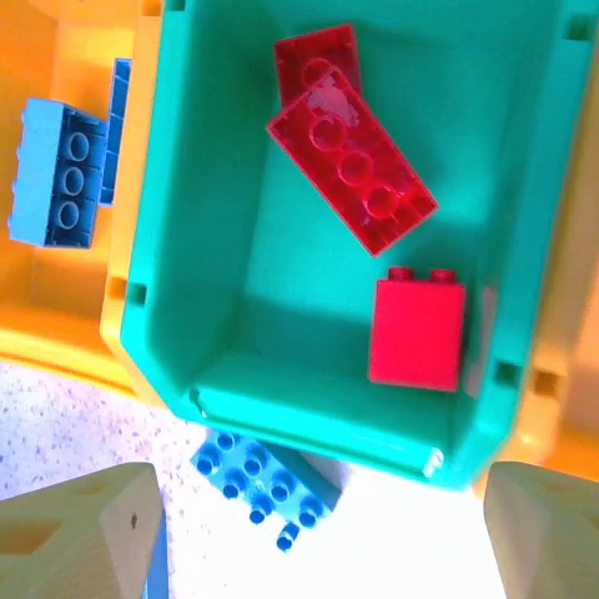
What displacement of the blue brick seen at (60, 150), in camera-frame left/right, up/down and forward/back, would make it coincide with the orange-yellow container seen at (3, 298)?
Left 0.042 m; down 0.066 m; forward 0.026 m.
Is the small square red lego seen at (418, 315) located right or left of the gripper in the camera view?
Right.
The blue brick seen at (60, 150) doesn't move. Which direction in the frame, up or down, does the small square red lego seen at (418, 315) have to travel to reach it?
Up.
